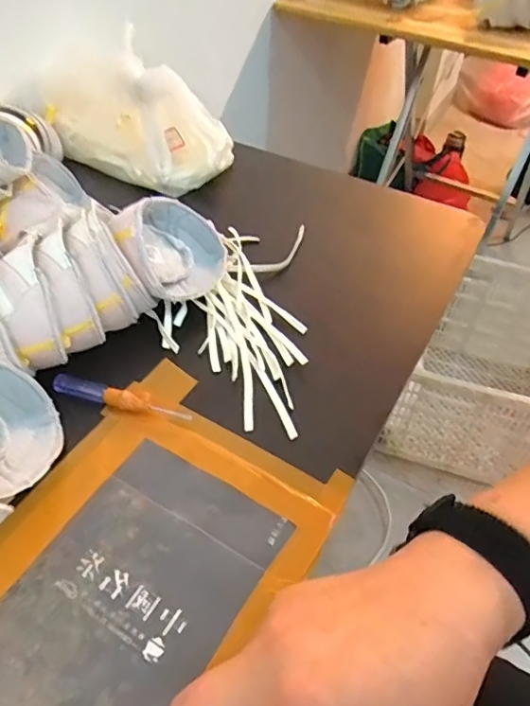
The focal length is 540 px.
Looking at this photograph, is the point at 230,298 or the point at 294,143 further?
the point at 294,143

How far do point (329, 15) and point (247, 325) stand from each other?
0.990 metres

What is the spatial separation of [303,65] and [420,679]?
4.739ft

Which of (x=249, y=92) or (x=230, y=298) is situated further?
(x=249, y=92)

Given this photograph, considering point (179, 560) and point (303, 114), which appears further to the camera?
point (303, 114)

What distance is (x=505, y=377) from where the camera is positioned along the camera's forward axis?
4.928 ft

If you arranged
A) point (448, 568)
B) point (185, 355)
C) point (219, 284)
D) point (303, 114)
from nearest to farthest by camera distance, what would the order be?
point (448, 568) → point (185, 355) → point (219, 284) → point (303, 114)

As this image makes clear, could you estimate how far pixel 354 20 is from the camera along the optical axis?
1.143 m

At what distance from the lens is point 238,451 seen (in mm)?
428

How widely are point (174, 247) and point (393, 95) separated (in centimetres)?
188.3

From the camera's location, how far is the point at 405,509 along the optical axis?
1.206 meters

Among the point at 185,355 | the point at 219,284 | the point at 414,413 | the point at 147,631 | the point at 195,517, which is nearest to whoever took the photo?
the point at 147,631

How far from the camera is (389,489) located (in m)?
1.232

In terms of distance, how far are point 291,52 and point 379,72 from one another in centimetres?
81.2

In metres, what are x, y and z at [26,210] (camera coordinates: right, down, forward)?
(-0.236, -0.141, 0.529)

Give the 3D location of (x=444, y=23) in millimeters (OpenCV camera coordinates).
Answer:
(377, -694, 1126)

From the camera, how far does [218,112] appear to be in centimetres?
115.3

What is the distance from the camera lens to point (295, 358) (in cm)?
48.2

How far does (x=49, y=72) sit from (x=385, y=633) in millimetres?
828

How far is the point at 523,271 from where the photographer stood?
4.336 feet

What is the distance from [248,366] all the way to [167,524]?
0.515 feet

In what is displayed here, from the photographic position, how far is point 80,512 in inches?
15.50

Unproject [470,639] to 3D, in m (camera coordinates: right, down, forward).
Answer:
(0.079, 0.109, 0.205)
